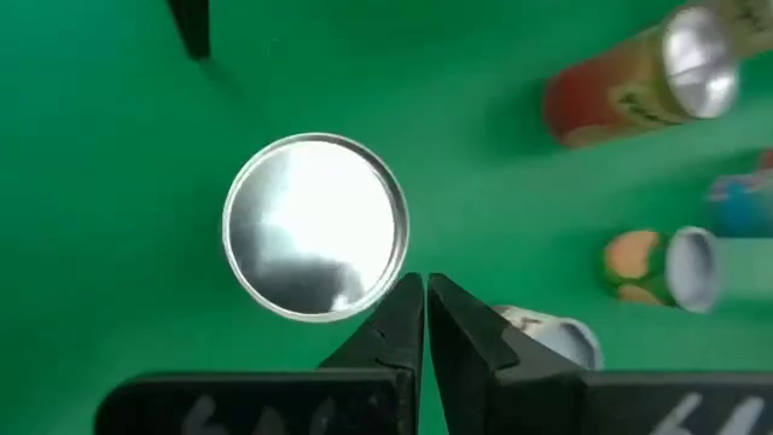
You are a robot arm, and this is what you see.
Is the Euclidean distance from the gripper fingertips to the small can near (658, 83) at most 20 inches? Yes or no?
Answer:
Yes
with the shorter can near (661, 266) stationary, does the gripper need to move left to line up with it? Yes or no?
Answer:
No
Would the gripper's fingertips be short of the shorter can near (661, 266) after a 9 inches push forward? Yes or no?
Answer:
No
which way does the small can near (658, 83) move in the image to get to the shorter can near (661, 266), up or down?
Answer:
down
